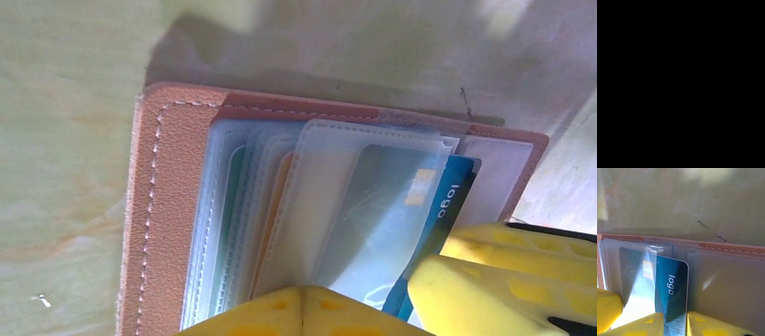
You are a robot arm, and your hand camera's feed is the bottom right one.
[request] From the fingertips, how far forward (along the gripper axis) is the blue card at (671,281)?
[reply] That'd be 0.3 in.
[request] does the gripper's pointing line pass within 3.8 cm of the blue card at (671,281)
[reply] Yes
